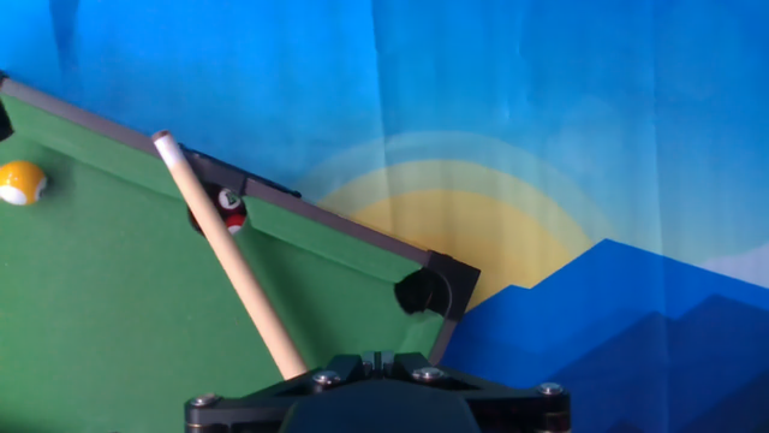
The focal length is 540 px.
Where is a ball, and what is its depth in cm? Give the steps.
Pixel: (22, 176)
Endpoints: (24, 161), (24, 205)
Apparent size = 205 - 161 = 44 px
Physical size ≈ 2.5 cm
Depth = focal length * physical size / apparent size = 540 * 2.5 / 44 = 30.7 cm
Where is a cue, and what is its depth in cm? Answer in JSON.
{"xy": [276, 337], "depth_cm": 32.6}
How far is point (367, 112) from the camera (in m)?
0.41
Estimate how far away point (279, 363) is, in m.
0.33
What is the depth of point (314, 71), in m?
0.41
